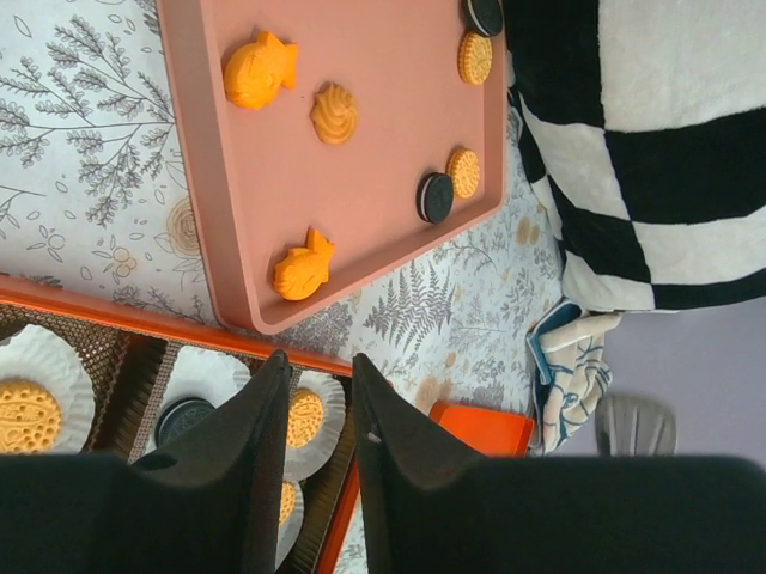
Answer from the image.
### To slide the white paper liner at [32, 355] away from the centre of the photo, which side of it should I push, left or right?
right

### If the image were mirrored left to right before planning, on which side, right or left, would the round orange cookie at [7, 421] appear?
right

### For the white paper liner to be kept by the crop, which half of the frame should be trimmed off, right or left?
right

### A hand reaching in from which edge of the photo is less likely to knock the round orange cookie, left or right?
right

